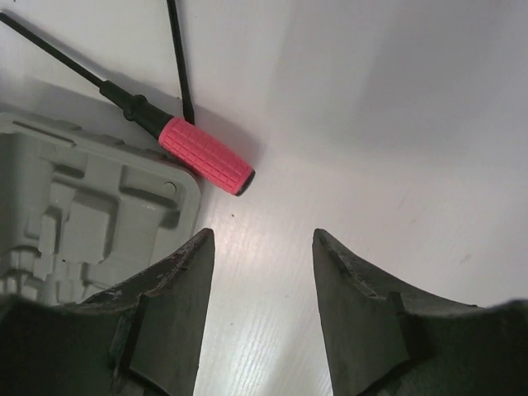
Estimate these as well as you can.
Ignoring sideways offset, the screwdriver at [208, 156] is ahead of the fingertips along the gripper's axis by 4.8 cm.
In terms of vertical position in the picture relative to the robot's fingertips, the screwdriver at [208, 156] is further up.
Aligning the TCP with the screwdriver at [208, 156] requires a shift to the left.
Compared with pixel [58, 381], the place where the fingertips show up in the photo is higher.
